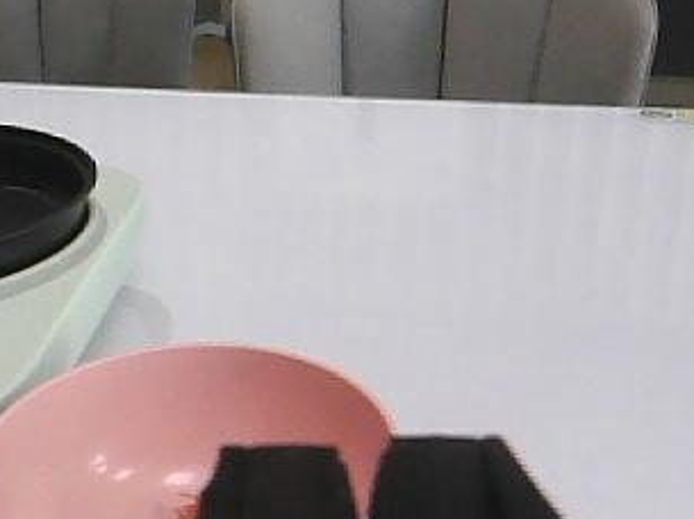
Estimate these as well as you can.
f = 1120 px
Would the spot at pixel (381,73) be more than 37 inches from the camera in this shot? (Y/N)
Y.
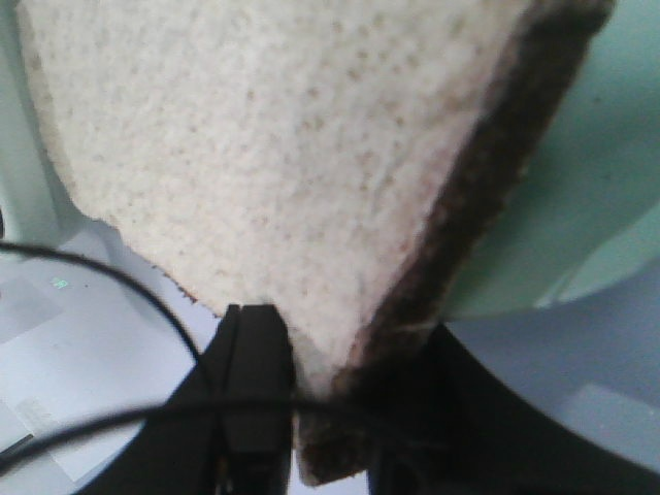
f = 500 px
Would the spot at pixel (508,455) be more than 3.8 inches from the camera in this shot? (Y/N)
N.
